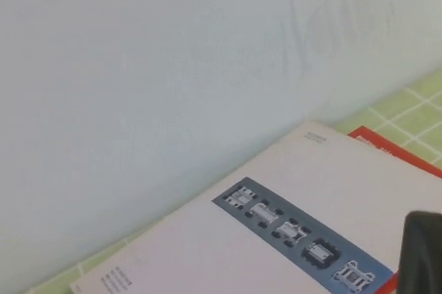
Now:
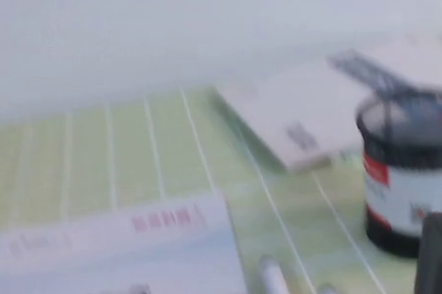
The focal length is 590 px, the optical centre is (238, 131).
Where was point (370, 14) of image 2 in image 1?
[251, 115]
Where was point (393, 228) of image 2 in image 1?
out of view
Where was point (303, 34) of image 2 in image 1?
[175, 165]
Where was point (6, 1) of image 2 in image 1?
out of view
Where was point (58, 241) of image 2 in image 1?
out of view
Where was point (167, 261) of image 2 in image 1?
out of view
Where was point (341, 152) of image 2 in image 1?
out of view
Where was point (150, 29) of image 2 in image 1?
out of view
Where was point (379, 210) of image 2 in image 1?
out of view
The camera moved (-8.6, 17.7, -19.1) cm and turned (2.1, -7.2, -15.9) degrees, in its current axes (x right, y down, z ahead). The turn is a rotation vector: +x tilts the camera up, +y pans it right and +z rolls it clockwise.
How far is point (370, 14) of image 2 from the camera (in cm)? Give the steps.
Match in image 1: (251, 115)
Lens distortion: small
With the camera's turn undone = (251, 115) rotated by (-2.1, 7.2, 15.9) degrees = (326, 151)
Shift in y = 151 − 14 = 137 px
Pixels from centre = 151 − 131 = 20 px
Depth = (focal length × move down − pixels from centre × move ahead) ÷ shift = (590 × 17.7 − 20 × (-19.1)) ÷ 137 = (10443 − (-382)) ÷ 137 = 10825 ÷ 137 = 79.0 cm
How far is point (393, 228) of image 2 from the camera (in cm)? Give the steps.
Match in image 1: out of view, so can't triangulate
Estimated depth ≈ 44.9 cm
